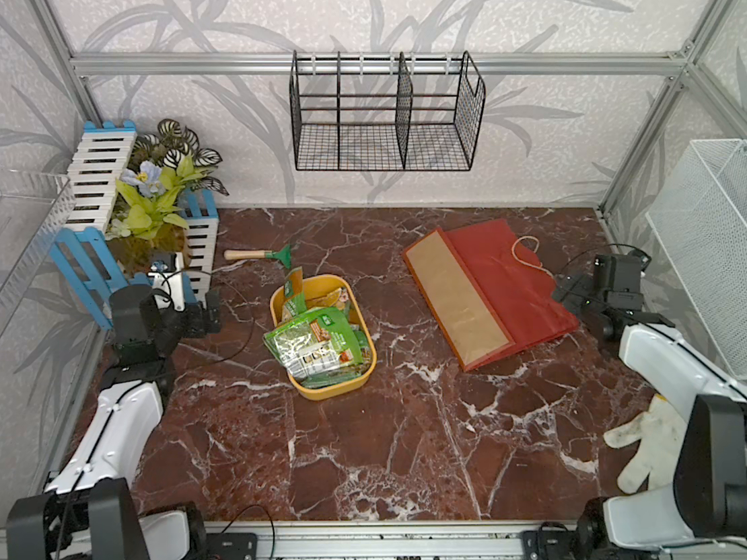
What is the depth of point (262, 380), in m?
0.95
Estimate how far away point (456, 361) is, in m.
0.97
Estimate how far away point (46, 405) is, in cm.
92.0
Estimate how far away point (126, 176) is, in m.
0.88
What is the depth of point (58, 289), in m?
0.97
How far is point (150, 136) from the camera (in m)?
1.00
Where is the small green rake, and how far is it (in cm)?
(285, 256), 116.1 cm
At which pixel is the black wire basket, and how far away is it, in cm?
(346, 112), 107.8 cm
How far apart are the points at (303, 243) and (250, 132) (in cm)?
28.0
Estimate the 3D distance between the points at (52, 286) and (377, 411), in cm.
66.1
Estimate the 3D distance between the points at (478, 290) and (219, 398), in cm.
54.7
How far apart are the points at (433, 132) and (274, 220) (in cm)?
43.0
